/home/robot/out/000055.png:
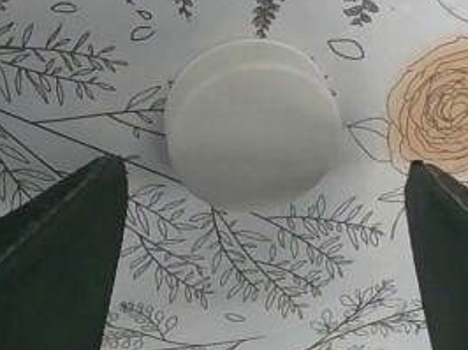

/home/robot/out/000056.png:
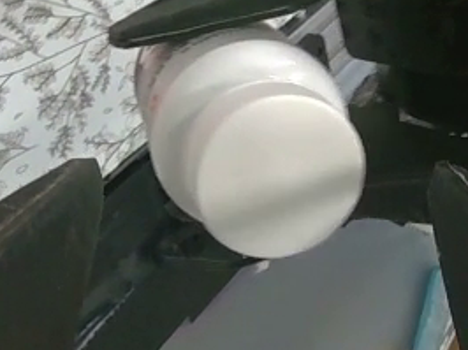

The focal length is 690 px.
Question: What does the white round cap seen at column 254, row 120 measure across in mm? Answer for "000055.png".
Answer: Approximately 37 mm.

